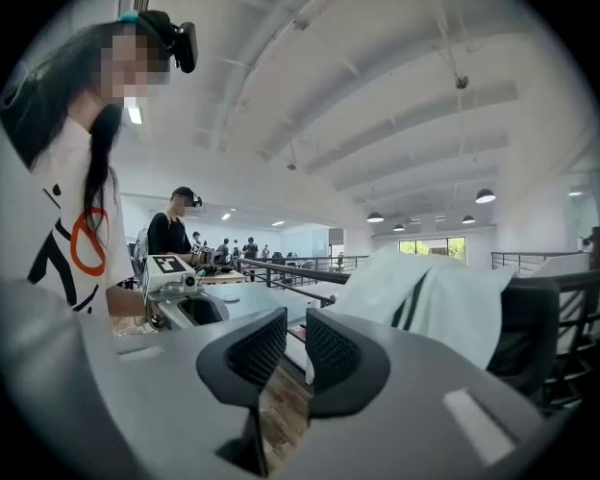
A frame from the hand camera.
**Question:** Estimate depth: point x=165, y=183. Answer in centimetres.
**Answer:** 264.2

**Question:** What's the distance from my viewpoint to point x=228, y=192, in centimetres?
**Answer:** 355.9

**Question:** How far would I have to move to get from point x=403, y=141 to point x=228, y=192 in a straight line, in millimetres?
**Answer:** 4710

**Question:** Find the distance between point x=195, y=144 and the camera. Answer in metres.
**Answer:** 2.736

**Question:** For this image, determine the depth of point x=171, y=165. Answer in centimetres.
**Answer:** 263.9

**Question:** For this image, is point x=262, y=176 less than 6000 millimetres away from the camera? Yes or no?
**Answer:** Yes

